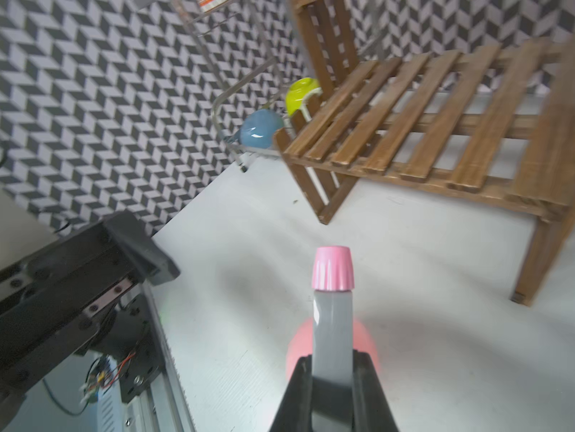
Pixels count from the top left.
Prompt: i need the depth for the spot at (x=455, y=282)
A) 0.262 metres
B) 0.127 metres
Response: A) 0.262 metres

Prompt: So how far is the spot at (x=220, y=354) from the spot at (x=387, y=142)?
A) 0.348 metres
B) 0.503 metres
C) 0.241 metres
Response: A) 0.348 metres

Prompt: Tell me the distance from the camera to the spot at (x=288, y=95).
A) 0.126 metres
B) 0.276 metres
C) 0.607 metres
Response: C) 0.607 metres

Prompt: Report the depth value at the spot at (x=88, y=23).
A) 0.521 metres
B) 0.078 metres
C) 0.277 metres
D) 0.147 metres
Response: A) 0.521 metres

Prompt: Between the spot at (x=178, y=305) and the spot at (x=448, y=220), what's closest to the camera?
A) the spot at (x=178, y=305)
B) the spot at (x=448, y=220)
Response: B) the spot at (x=448, y=220)

